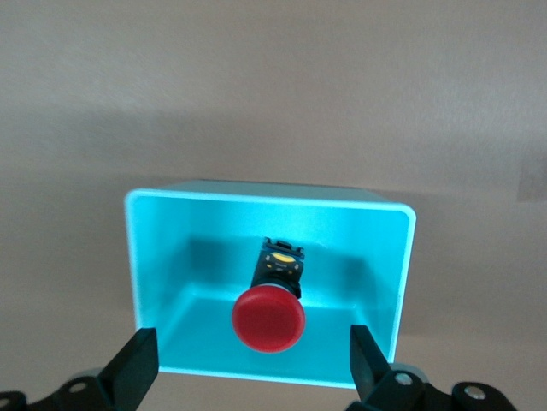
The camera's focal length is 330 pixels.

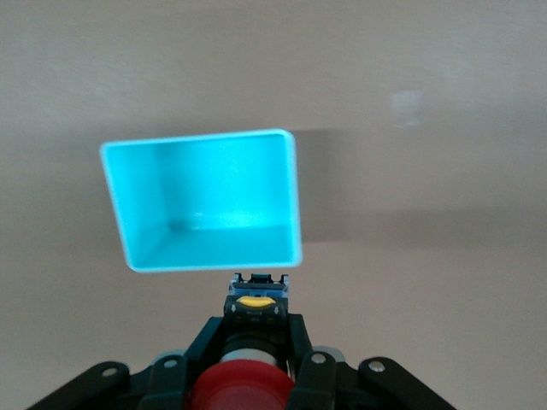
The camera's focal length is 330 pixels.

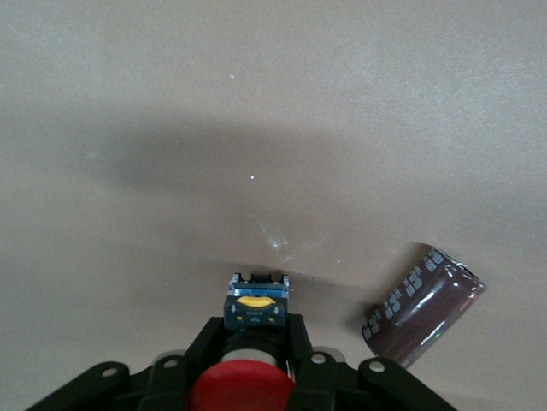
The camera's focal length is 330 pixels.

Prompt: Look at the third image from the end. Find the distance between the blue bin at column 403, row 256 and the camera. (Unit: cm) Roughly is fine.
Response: approx. 17 cm

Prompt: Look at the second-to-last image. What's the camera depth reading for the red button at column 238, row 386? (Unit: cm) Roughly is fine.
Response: approx. 9 cm

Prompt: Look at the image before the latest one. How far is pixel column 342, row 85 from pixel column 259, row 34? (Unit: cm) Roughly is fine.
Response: approx. 8 cm

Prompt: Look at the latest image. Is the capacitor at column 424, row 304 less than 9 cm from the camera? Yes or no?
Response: no

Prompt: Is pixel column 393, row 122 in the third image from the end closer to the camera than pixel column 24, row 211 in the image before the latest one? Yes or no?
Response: yes

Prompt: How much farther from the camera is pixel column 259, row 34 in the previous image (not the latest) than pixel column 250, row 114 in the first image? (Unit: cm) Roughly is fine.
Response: 6 cm

